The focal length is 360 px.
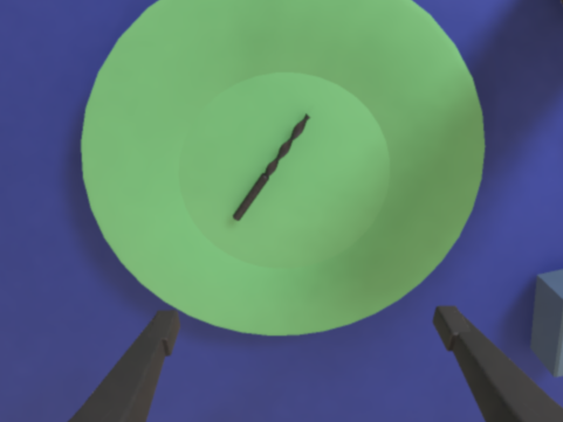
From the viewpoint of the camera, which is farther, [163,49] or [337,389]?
[337,389]

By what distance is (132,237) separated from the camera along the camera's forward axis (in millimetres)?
206

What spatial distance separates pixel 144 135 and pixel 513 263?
9.62 inches

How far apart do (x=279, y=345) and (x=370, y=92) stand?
190mm

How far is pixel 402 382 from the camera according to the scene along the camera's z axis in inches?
11.64

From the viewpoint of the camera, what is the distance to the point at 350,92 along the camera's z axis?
0.600ft

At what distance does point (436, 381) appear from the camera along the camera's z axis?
0.296 metres

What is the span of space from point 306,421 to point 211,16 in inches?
12.46

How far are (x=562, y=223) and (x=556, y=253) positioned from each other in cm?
2.3

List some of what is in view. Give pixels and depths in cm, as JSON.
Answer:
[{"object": "plate", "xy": [336, 180], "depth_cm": 20.5}, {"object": "block", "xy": [558, 320], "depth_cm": 23.3}]

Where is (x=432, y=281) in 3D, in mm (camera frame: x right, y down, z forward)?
(104, 48, 247)

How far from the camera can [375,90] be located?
0.589ft

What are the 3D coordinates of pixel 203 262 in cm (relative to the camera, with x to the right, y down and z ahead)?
(-4.8, 3.2, 22.3)

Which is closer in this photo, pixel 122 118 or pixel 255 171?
pixel 122 118

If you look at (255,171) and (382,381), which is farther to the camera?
(382,381)

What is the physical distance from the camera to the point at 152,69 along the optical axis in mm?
166

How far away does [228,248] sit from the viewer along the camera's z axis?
22.4 centimetres

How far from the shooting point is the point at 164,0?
15.0 cm
